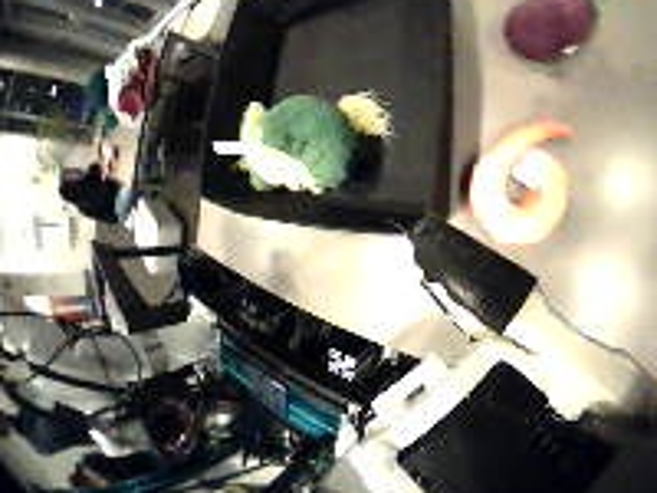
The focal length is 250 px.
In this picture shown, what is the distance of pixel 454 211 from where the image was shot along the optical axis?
302 millimetres

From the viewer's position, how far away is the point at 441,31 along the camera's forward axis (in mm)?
154

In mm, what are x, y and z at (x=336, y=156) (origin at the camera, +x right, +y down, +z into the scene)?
(9, -111, 293)

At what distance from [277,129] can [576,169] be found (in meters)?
0.380

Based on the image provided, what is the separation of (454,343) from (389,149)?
11.82 inches

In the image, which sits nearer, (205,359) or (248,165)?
(248,165)

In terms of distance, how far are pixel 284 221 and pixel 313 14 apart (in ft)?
1.429

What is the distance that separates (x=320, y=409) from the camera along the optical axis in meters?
0.427

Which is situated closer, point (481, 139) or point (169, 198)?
point (481, 139)

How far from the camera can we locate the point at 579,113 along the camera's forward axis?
0.179 m

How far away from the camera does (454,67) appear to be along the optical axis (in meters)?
0.259

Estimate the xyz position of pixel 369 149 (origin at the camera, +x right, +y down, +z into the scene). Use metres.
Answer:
(0.061, -0.145, 0.350)

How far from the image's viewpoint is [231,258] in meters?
0.599

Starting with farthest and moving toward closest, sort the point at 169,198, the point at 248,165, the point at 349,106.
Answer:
the point at 169,198, the point at 248,165, the point at 349,106

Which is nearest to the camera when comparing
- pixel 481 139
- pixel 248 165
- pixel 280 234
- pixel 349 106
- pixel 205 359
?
pixel 481 139

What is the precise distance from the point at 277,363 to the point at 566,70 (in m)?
0.663

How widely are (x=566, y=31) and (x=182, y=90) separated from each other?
3.091 m

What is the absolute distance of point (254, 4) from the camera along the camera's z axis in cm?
33.2

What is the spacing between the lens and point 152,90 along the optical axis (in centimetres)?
106.0

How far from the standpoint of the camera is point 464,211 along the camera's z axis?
294 millimetres

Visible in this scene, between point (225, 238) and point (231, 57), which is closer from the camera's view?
point (231, 57)

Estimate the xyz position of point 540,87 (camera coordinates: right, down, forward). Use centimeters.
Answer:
(27.3, -19.2, 20.1)

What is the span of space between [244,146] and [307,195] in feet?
0.441
